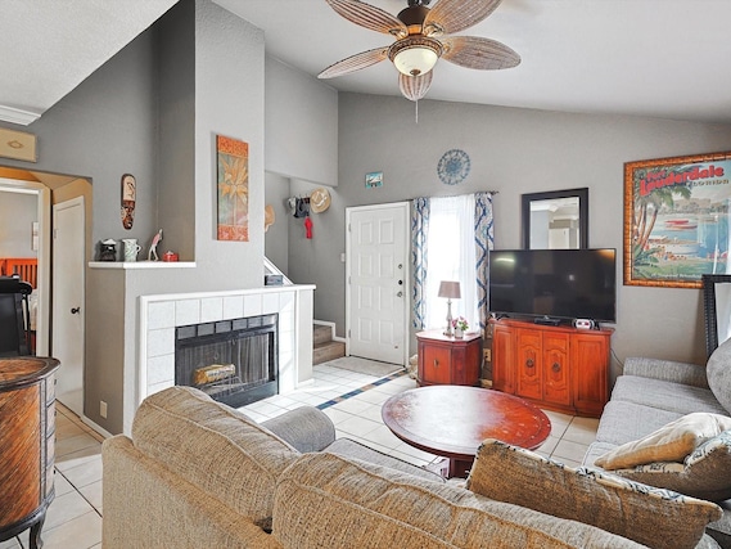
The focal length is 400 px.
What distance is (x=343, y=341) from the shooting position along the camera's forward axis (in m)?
5.85

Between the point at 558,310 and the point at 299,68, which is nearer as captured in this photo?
the point at 558,310

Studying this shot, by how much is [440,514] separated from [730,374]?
2.63 meters

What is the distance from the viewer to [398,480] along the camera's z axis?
835mm

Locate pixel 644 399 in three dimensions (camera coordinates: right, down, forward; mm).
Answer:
(1813, 810, 2601)

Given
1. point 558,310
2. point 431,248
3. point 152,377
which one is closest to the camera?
point 152,377

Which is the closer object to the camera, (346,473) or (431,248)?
(346,473)

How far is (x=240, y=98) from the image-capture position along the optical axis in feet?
12.5

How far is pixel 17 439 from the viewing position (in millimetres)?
1776

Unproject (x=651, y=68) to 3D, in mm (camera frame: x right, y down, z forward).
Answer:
(1736, -1246, 2424)

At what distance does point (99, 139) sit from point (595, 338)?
14.7ft

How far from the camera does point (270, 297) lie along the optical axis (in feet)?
13.3

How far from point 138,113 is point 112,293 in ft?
5.39

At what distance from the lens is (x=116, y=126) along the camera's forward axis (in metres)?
3.44

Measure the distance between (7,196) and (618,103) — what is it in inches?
327

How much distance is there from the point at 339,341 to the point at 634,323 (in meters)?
3.65

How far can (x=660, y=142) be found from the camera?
340 centimetres

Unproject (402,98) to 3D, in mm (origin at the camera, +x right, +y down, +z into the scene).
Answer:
(471, -2219, 5077)

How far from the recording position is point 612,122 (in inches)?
142

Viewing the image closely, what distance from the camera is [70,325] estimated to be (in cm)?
370

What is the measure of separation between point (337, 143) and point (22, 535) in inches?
196

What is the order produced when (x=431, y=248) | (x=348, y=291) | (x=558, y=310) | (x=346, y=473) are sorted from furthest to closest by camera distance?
(x=348, y=291) → (x=431, y=248) → (x=558, y=310) → (x=346, y=473)

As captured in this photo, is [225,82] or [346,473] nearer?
[346,473]
